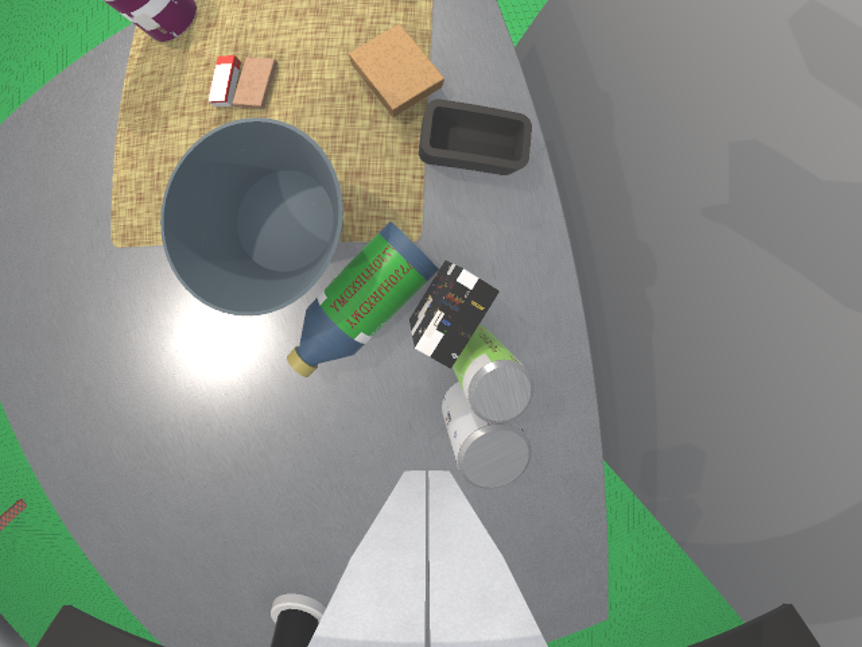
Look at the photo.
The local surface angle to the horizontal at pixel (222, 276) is 80°.
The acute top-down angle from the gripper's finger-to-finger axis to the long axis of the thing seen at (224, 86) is 84°.
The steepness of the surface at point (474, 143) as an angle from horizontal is 0°.
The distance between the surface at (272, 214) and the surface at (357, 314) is 14 cm.
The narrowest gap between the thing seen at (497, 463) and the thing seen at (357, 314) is 10 cm.
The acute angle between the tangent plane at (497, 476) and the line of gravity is 90°.
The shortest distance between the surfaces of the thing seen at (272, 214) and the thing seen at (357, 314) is 2 cm.
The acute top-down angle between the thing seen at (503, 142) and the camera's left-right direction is 7°.
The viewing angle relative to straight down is 13°.
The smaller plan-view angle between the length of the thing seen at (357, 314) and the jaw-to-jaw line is 45°.
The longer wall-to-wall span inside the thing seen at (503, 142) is 9 cm.
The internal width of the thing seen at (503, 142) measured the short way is 4 cm.
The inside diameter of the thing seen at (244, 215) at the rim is 14 cm.
